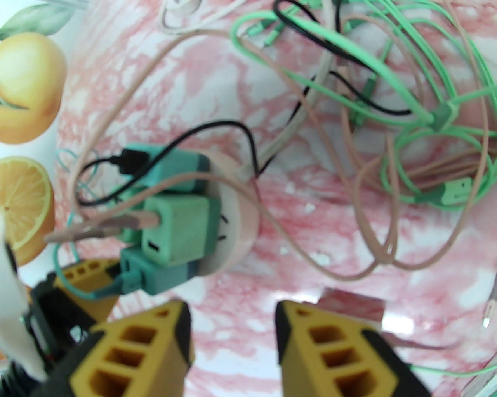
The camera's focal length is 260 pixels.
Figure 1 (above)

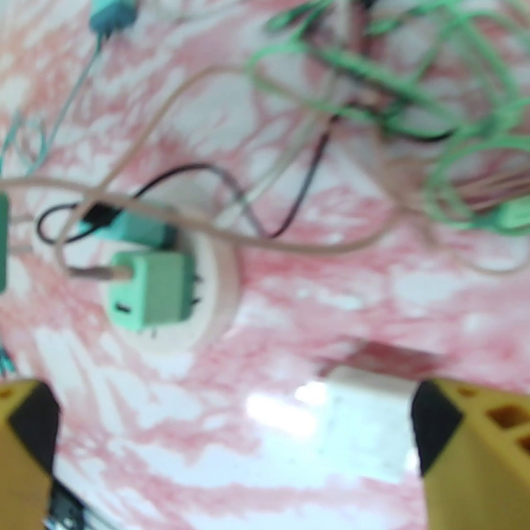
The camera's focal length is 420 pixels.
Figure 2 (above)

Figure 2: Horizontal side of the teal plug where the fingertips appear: right
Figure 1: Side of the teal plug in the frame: left.
